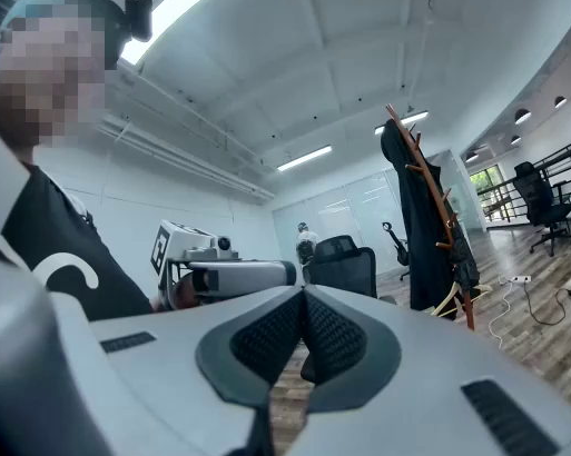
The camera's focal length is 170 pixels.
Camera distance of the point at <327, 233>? 4.15 m
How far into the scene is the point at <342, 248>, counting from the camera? 1.22 m
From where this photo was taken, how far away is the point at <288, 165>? 3.37 m
